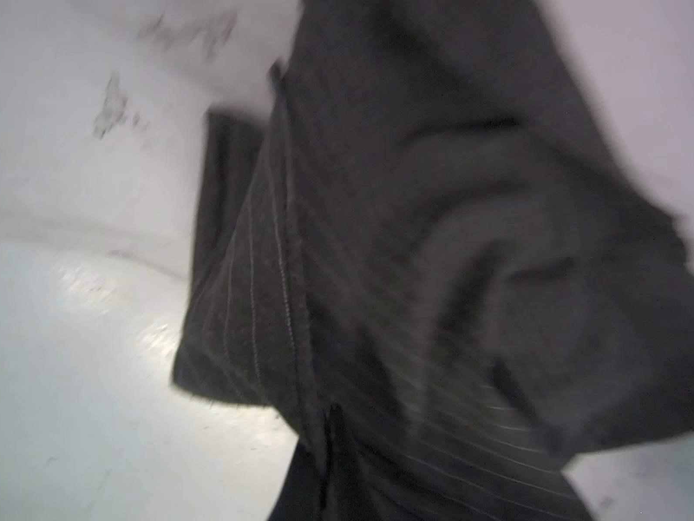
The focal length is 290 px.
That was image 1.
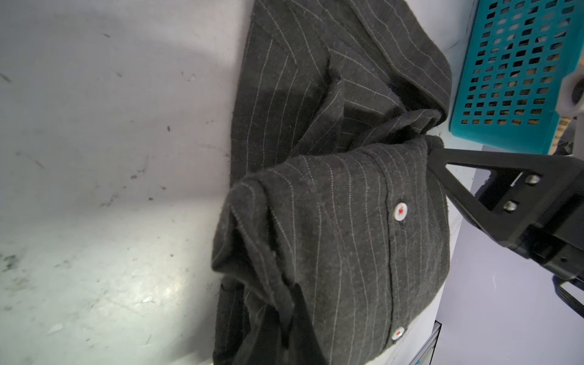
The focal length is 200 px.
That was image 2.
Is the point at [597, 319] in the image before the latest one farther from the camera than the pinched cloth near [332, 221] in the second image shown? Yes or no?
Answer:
yes
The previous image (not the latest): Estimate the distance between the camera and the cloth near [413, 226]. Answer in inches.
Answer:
7.4 inches
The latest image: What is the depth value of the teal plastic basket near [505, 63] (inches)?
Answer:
10.2 inches
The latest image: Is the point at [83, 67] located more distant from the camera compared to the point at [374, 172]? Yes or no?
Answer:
no
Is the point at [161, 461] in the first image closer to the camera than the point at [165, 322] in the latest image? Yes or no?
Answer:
no
